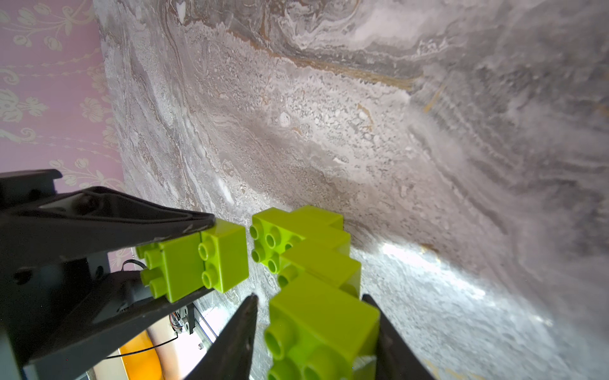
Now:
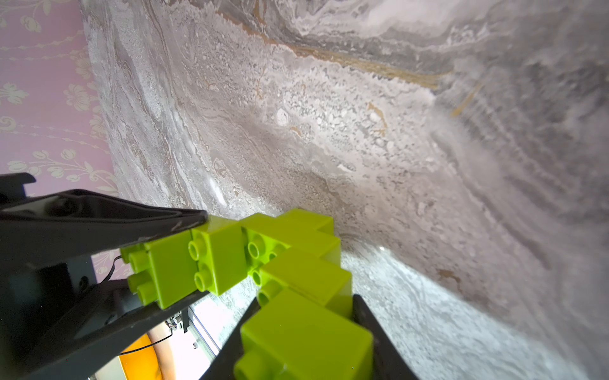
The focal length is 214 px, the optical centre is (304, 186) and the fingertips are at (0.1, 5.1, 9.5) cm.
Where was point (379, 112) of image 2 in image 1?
[366, 111]
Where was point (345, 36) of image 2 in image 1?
[337, 49]
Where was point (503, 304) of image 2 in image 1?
[474, 269]
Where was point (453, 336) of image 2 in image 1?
[435, 303]
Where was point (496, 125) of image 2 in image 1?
[458, 117]
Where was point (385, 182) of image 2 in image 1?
[373, 171]
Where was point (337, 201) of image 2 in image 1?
[333, 190]
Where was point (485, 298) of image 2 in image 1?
[459, 265]
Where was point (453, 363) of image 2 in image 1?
[437, 328]
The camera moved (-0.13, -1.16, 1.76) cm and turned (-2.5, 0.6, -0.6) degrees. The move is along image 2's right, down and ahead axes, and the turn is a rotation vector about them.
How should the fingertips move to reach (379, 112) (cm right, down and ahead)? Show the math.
Match in image 1: (366, 111)
Lens distortion: small
With the camera's turn undone = (366, 111) rotated by (2.5, -0.6, 0.6) degrees = (365, 101)
Shift in x = 365 - 379 = -14 px
Pixels from centre = 365 - 304 = 61 px
Depth = (focal length * move right - pixels from centre * move ahead) / shift = (214 * (-0.13) - 61 * 1.76) / (-14) = (-27.82 - 107.36) / (-14) = -135.18 / (-14) = 9.7 cm
Right of the camera ~ 3.4 cm
Down from the camera ~ -3.1 cm
From the fingertips = (right, down, depth) - fingertips = (3.4, -3.1, 9.7) - (0.1, 5.1, 9.5) = (3.3, -8.2, 0.2) cm
Would closing now pinch that exact spot? no
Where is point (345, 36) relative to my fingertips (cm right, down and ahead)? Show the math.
Match in image 1: (337, 49)
Lens distortion: small
With the camera's turn undone = (337, 49) rotated by (2.5, -0.6, 0.6) degrees = (337, 36)
Shift in x = 337 - 345 = -8 px, too small to triangulate
Estimated depth ~ 10.3 cm
Right of the camera ~ 2.0 cm
Down from the camera ~ -6.7 cm
From the fingertips = (right, down, depth) - fingertips = (2.0, -6.7, 10.3) - (0.1, 5.1, 9.5) = (1.9, -11.8, 0.8) cm
Would closing now pinch that exact spot? no
